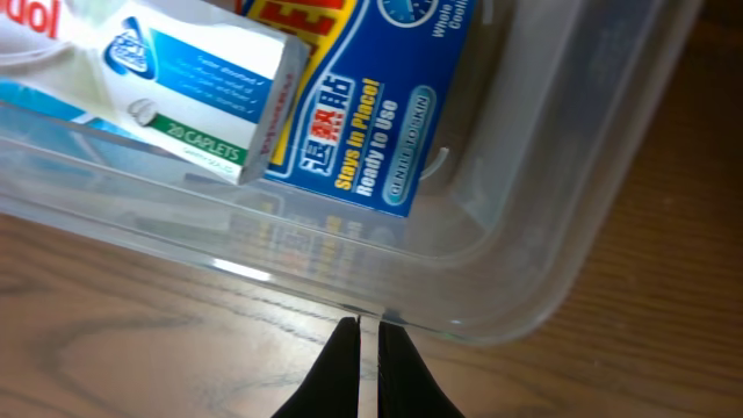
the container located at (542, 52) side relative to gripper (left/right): Right
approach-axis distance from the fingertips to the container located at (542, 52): 10 cm
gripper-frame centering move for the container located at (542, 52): Right: 7 cm, up: 7 cm
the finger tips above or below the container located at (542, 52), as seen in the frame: Below
